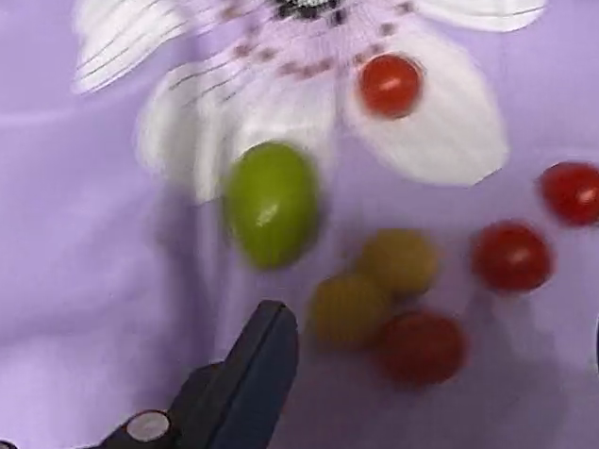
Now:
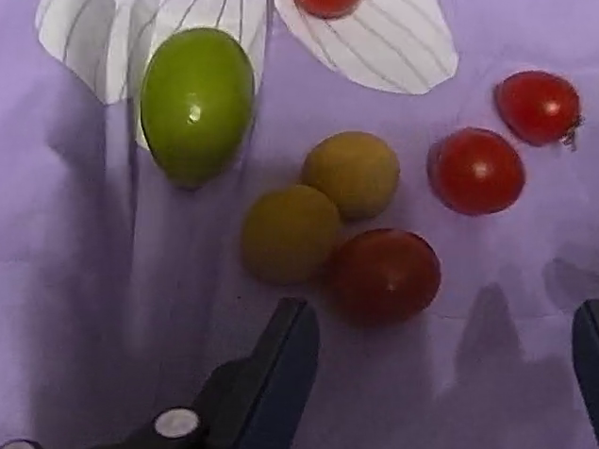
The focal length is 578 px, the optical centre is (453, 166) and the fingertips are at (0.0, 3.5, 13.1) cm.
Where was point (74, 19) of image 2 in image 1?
[169, 132]
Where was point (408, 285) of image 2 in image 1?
[444, 353]
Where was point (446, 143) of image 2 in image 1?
[485, 234]
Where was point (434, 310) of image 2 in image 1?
[470, 374]
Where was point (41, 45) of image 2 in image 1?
[142, 157]
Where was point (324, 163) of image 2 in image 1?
[376, 254]
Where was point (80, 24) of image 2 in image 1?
[175, 137]
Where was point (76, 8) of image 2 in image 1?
[172, 123]
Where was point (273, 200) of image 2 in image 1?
[333, 285]
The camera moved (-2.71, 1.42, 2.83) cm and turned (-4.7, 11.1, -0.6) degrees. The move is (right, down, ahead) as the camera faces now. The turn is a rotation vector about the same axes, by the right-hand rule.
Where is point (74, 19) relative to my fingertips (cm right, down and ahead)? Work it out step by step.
In image 1: (169, 132)
Lens distortion: too large to triangulate
Depth by eye ≈ 12.7 cm
Right of the camera ≈ -10.2 cm
Down from the camera ≈ -4.0 cm
From the fingertips = (right, down, depth) - fingertips = (-10.2, -4.0, 12.7) - (0.0, 3.5, 13.1) = (-10.2, -7.5, -0.4) cm
Between the fingers? no
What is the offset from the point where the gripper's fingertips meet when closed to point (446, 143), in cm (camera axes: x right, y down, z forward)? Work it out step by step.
In image 1: (485, 234)
Lens distortion: small
Corrected for the turn = (485, 234) rotated by (4.7, -11.1, 0.6) degrees = (372, 186)
Disparity in x = 372 - 446 = -74 px
Pixels from centre = 372 - 453 = -81 px
Depth = (focal length · move right - pixels from centre · move ahead) / disparity = (578 · (-2.71) - (-81) · 2.83) / (-74) = (-1566.38 - (-229.23)) / (-74) = -1337.15 / (-74) = 18.1 cm
Right of the camera = (x - centre x) · depth / focal length = (446 - 453) · 18.1 / 578 = -0.2 cm
Down from the camera = (y - centre y) · depth / focal length = (143 - 166) · 18.1 / 578 = -0.7 cm
From the fingertips = (right, down, depth) - fingertips = (-0.2, -0.7, 18.1) - (0.0, 3.5, 13.1) = (-0.2, -4.2, 5.0) cm
Between the fingers? no
